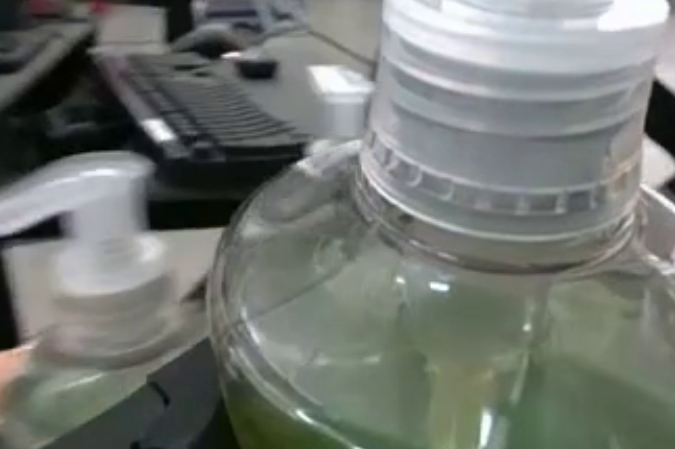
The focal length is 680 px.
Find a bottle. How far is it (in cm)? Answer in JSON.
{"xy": [487, 341], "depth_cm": 6.2}
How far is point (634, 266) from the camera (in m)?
0.07
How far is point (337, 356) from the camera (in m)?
0.06
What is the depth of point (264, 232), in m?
0.07
